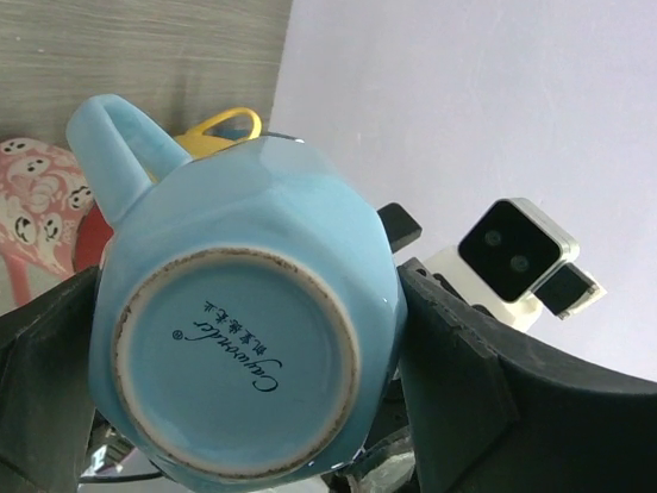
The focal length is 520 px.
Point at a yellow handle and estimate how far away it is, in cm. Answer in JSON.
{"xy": [241, 111], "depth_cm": 54.7}
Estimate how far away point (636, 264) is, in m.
0.611
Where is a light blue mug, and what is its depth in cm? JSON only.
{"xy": [248, 323], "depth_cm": 9.8}
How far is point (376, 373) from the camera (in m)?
0.103
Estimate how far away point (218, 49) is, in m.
0.598
